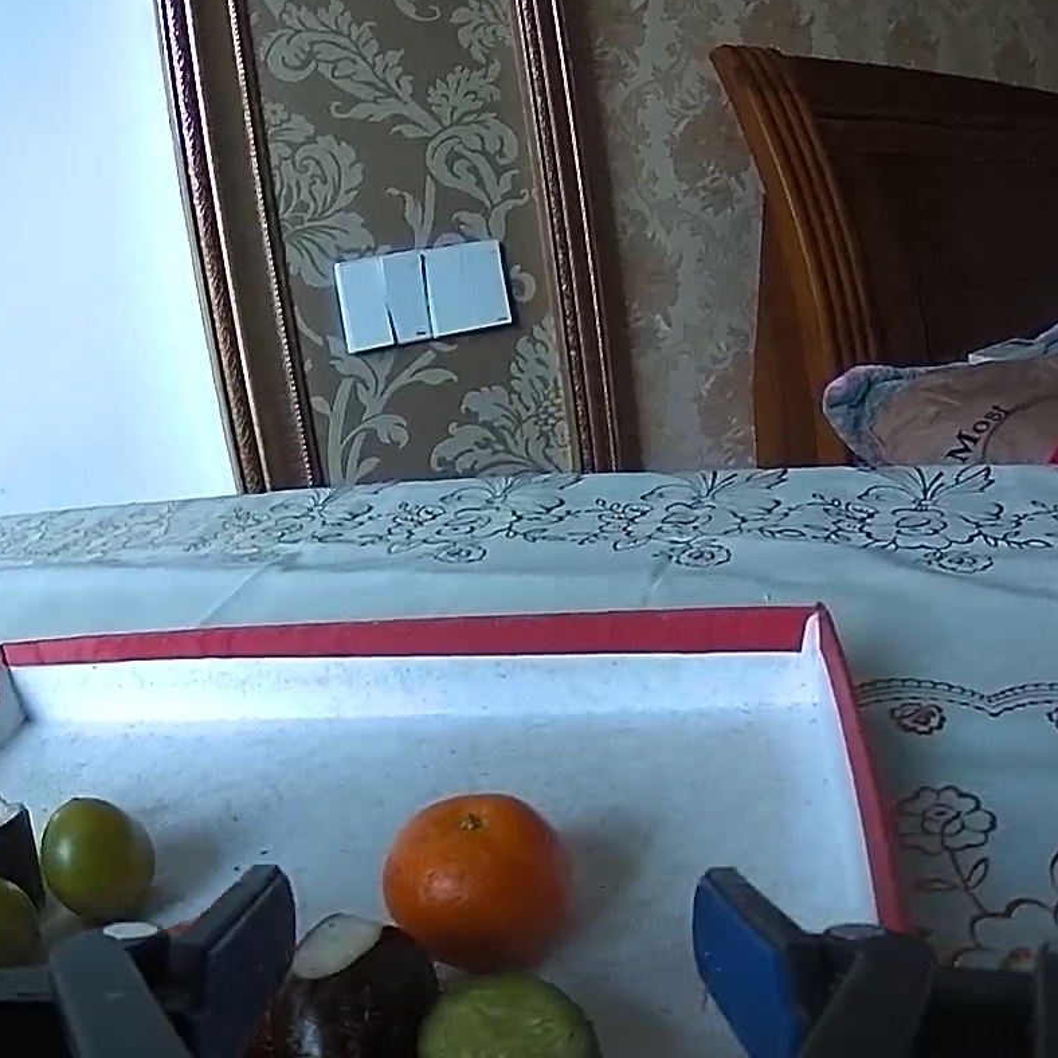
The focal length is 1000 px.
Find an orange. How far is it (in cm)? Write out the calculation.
Position in the image: (473, 878)
Endpoints: (383, 883), (568, 883)
Apparent size = 568 - 383 = 185 px
Real size ~ 4.2 cm
Distance = focal length * real size / apparent size = 1000 * 4.2 / 185 = 22.7 cm
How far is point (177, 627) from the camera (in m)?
0.46
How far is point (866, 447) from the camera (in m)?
1.03
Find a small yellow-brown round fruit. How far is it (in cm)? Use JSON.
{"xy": [93, 854], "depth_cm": 24.9}
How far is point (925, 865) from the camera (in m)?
0.24
